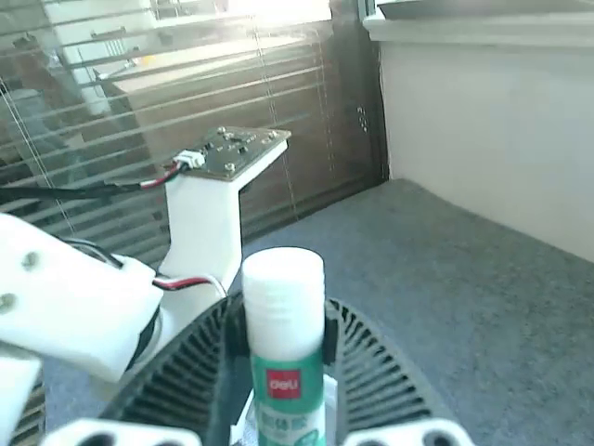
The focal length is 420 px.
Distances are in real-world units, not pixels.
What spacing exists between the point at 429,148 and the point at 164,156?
0.422 metres

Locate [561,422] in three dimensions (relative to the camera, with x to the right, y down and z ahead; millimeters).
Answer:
(206, 163, 341)

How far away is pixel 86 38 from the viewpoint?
55.4 centimetres

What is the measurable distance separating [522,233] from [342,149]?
341 millimetres

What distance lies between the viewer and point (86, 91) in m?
0.572

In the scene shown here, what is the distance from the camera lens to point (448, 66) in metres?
0.591

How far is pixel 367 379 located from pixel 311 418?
0.120 feet

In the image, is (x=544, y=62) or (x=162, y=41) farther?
(x=162, y=41)

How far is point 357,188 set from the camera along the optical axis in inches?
32.17

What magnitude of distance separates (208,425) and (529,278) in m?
0.500

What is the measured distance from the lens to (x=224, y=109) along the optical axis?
658 millimetres

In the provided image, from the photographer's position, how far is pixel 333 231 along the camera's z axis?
2.170ft

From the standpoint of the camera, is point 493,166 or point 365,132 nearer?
point 493,166

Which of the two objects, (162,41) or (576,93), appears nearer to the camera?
(576,93)

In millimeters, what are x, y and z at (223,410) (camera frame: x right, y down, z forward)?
(-18, 39, 87)

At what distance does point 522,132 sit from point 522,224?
127 mm

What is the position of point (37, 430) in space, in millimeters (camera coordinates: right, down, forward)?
(-293, 224, 449)

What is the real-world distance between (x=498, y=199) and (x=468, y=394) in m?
0.315

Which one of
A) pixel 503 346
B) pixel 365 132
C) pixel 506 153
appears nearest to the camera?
pixel 503 346

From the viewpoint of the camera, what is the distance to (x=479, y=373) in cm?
39.6

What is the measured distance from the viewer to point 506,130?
1.791 ft

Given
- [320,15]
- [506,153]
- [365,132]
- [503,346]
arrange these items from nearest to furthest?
[503,346] < [506,153] < [320,15] < [365,132]

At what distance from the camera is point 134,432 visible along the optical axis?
71mm
